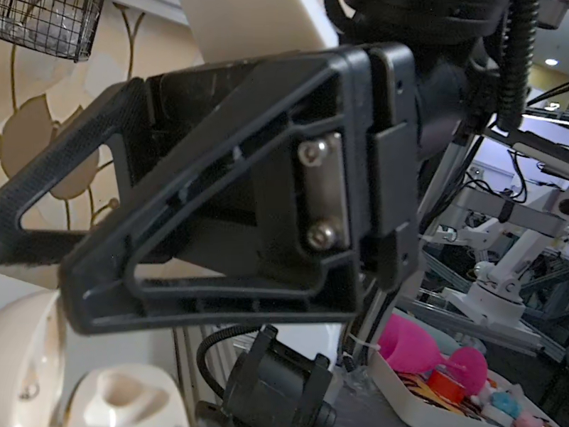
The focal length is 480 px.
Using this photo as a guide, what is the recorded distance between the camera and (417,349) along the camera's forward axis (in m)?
0.855

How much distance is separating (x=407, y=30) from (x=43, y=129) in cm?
58.1

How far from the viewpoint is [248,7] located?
0.511ft

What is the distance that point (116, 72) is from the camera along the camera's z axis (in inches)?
25.24

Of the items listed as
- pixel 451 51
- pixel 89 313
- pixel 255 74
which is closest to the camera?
pixel 89 313

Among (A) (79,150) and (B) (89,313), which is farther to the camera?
(A) (79,150)

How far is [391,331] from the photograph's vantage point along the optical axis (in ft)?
2.775

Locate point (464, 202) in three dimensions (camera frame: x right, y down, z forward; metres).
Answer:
(0.242, -0.018, 0.807)

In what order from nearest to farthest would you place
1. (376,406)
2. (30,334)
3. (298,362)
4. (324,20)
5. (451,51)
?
1. (30,334)
2. (324,20)
3. (451,51)
4. (298,362)
5. (376,406)

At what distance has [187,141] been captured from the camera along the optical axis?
111 mm

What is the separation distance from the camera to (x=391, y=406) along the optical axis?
78.6 centimetres

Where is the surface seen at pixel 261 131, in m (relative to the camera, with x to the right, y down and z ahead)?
(-0.006, -0.019, 0.120)

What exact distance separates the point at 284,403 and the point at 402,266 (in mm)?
308

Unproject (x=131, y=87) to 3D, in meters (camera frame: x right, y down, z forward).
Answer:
(-0.053, -0.042, 0.159)

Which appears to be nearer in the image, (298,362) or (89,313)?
(89,313)

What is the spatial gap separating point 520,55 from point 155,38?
518mm

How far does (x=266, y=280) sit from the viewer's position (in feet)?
0.440

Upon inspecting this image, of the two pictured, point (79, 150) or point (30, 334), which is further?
point (79, 150)

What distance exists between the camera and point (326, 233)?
0.133m

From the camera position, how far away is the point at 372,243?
5.98 inches

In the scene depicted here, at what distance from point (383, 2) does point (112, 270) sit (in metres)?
0.158

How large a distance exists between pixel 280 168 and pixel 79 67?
1.961ft
